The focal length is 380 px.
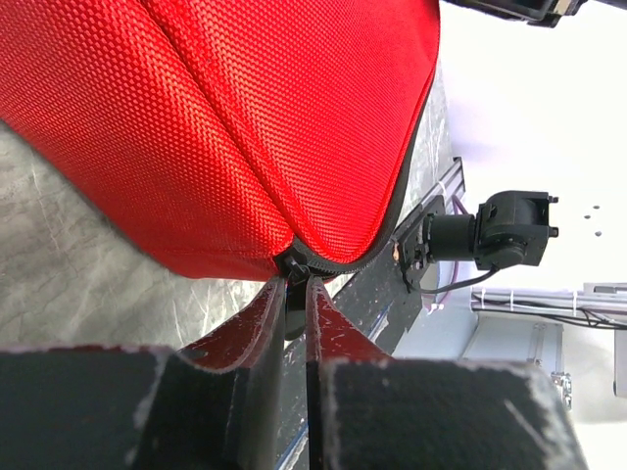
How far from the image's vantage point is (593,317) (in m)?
0.68

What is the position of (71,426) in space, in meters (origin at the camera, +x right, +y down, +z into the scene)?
(-0.019, 0.015, 0.030)

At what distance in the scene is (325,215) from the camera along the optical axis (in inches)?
5.64

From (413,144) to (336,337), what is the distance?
0.15 meters

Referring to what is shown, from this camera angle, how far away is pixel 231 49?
4.14 inches

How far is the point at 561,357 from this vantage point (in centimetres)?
65.9

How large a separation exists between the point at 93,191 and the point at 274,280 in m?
0.08

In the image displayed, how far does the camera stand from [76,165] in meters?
0.13

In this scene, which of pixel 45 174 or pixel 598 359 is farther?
pixel 598 359

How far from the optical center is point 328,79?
5.53 inches

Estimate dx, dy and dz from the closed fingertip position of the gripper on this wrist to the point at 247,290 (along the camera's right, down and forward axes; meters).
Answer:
(-0.035, 0.016, 0.093)

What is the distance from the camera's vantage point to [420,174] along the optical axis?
1.776ft

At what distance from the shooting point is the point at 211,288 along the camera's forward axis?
0.712 ft

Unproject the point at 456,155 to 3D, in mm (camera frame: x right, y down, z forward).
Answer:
(282, -161, 748)

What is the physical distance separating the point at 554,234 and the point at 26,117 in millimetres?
457

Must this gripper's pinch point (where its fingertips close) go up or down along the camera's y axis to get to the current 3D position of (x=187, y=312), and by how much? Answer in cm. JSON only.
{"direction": "down", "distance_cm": 2.2}

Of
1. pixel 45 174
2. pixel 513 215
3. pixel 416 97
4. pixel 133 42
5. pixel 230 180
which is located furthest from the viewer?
pixel 513 215

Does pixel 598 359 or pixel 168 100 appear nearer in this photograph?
pixel 168 100

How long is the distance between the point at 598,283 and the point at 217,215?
817 mm

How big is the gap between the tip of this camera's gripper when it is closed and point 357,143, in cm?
6.2

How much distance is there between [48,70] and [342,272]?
112 millimetres

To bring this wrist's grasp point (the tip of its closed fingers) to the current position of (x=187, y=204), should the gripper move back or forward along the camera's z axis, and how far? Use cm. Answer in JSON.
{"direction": "back", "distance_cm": 2.6}

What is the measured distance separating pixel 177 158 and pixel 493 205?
43.1 centimetres

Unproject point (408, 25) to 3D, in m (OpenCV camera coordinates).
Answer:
(0.050, -0.111, 0.200)

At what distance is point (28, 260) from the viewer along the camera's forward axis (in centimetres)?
14.2

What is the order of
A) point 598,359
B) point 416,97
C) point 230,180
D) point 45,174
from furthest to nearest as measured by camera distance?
1. point 598,359
2. point 416,97
3. point 45,174
4. point 230,180
